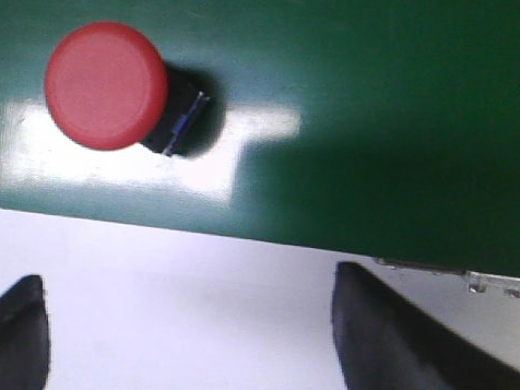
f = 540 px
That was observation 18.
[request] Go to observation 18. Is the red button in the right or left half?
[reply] left
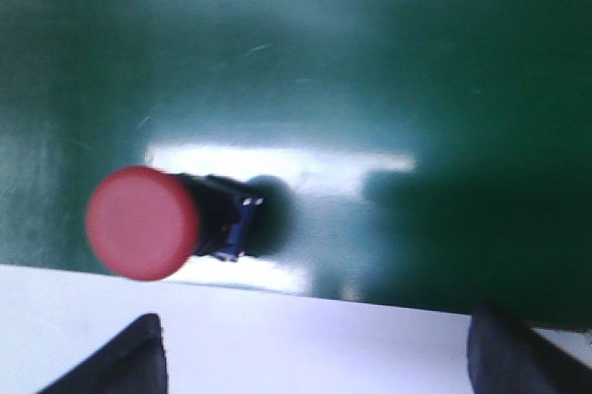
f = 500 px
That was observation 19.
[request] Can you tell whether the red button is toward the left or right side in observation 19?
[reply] left
